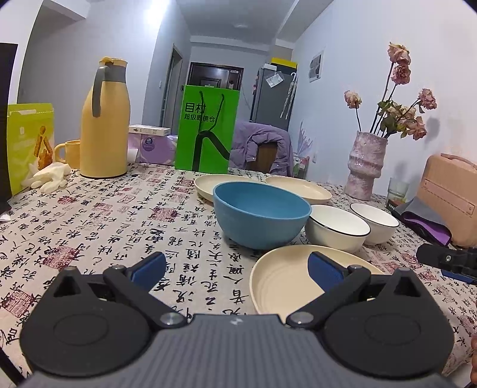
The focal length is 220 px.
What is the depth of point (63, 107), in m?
2.434
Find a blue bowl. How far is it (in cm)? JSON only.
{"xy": [261, 219], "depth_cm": 27.0}
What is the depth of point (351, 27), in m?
1.334
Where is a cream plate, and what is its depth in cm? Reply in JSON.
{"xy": [286, 283], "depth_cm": 26.0}
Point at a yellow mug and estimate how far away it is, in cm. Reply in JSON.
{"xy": [70, 151], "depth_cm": 53.0}
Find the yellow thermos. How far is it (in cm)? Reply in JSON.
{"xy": [104, 119], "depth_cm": 45.8}
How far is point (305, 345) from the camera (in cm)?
4.7
